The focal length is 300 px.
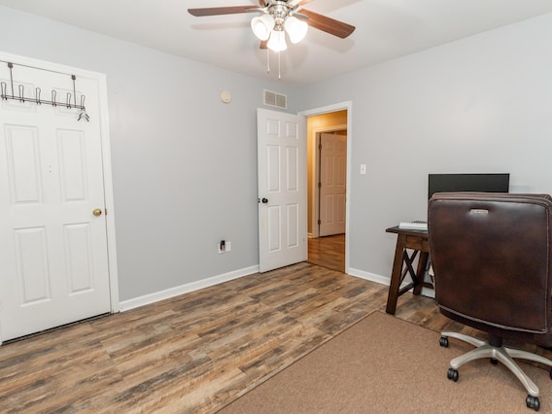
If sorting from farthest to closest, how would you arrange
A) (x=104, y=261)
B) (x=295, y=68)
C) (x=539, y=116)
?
(x=295, y=68), (x=104, y=261), (x=539, y=116)

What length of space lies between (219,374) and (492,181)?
250cm

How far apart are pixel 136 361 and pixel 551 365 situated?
2571 millimetres

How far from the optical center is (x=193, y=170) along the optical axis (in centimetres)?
323

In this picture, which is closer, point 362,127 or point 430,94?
point 430,94

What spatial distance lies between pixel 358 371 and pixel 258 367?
2.10 feet

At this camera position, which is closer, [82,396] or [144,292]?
[82,396]

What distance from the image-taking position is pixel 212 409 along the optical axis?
1590mm

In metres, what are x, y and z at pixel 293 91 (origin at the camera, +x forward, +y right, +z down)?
(4.08, 0.25, -1.59)

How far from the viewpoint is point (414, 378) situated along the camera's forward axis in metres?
1.76

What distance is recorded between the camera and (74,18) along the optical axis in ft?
7.75

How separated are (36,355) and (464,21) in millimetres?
4096

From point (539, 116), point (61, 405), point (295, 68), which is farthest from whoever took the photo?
point (295, 68)

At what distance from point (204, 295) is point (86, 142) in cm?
181

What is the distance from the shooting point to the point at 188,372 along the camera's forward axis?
75.1 inches

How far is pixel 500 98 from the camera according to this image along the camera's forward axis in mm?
2456

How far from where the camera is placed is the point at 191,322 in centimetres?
257

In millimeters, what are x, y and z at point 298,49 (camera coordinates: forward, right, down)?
(2859, 224, -1529)

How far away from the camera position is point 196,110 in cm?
320

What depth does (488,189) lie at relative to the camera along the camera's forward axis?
235 centimetres

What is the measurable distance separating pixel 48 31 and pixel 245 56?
5.28 feet

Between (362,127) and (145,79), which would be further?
(362,127)

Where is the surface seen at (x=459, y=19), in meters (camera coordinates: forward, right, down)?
(2.30, 1.46, -1.49)
